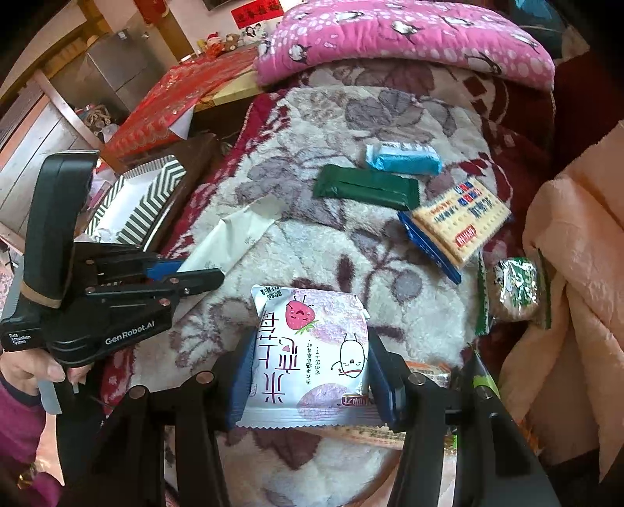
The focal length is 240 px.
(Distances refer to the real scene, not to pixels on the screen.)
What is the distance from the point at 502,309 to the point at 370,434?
0.12m

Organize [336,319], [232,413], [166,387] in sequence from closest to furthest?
[232,413], [336,319], [166,387]

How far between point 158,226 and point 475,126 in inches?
18.48

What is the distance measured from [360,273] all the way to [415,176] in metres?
0.13

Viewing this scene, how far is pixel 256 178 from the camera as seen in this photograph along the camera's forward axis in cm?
26.3

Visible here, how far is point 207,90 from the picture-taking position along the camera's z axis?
20.64 inches

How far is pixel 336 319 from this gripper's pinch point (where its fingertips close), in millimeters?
27

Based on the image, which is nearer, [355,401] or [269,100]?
[355,401]

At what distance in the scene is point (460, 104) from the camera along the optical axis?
23.8 centimetres

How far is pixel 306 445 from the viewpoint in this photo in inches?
5.40

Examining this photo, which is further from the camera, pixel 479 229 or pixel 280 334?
pixel 479 229

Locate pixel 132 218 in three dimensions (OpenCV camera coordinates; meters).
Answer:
(-0.231, -0.067, 0.247)

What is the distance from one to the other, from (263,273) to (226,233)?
0.05m

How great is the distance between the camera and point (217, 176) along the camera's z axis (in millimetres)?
309

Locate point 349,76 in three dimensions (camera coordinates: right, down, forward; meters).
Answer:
(0.068, -0.319, 0.298)

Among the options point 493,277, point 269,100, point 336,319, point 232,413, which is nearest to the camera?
point 232,413

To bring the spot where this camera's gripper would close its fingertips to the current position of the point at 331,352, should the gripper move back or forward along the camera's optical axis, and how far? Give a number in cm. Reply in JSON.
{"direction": "back", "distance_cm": 3.0}

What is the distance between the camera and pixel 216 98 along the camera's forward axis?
1.534 ft

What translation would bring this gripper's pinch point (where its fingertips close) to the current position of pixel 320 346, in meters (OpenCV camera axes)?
(0.004, -0.003, -0.028)

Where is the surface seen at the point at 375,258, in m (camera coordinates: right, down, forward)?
(0.053, -0.009, 0.185)

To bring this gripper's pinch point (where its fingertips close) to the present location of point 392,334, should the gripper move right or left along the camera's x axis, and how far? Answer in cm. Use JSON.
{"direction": "right", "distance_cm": 5.8}

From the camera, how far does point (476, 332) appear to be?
14.3 centimetres

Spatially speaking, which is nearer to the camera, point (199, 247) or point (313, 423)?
point (313, 423)

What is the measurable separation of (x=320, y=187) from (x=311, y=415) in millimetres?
185

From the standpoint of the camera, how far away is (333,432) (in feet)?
0.41

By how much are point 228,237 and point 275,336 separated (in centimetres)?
10.8

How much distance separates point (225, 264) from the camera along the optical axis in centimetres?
19.3
